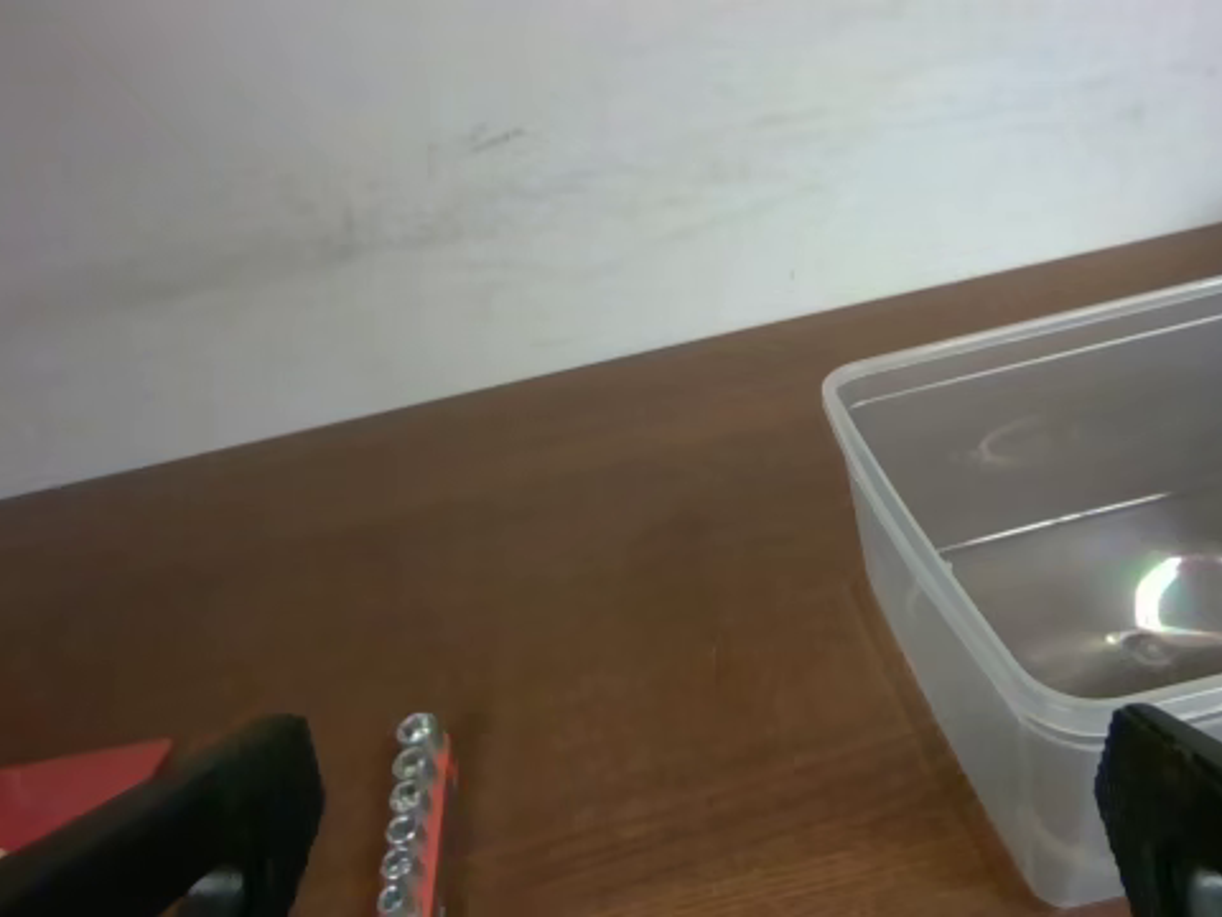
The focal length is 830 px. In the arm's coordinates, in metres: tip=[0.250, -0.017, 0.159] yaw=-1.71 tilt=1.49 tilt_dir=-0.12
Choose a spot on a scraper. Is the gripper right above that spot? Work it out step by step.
Scraper: at (26, 803)
Going straight down, the gripper lands: below the image
Gap right in the image: about -0.311 m
Gap up in the image: about 0.146 m
Image right, in the arm's axes = (cos(yaw), sin(yaw)) = (cos(-1.71), sin(-1.71)) = (-0.139, -0.990)
Image up, in the arm's axes = (-sin(yaw), cos(yaw)) = (0.990, -0.139)
Move = gap right * image right + gap up * image up = -0.311 * (-0.139, -0.990) + 0.146 * (0.990, -0.139) = (0.188, 0.288) m
Target = tip + move = (0.250, -0.017) + (0.188, 0.288) = (0.438, 0.271) m
Distance to move = sqrt(0.188^2 + 0.288^2) = 0.344 m
Lined up (within 0.02 m)? 0.344 >= 0.02, so no
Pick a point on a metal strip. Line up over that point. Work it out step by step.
Metal strip: at (411, 821)
Going straight down, the gripper lands: below the image
Gap right in the image: about -0.130 m
Gap up in the image: about 0.110 m
Image right, in the arm's axes = (cos(yaw), sin(yaw)) = (cos(-1.71), sin(-1.71)) = (-0.139, -0.990)
Image up, in the arm's axes = (-sin(yaw), cos(yaw)) = (0.990, -0.139)
Move = gap right * image right + gap up * image up = -0.130 * (-0.139, -0.990) + 0.110 * (0.990, -0.139) = (0.127, 0.113) m
Target = tip + move = (0.250, -0.017) + (0.127, 0.113) = (0.377, 0.096) m
Distance to move = sqrt(0.127^2 + 0.113^2) = 0.170 m
Lined up before the move (within 0.02 m)? 0.170 >= 0.02, so no
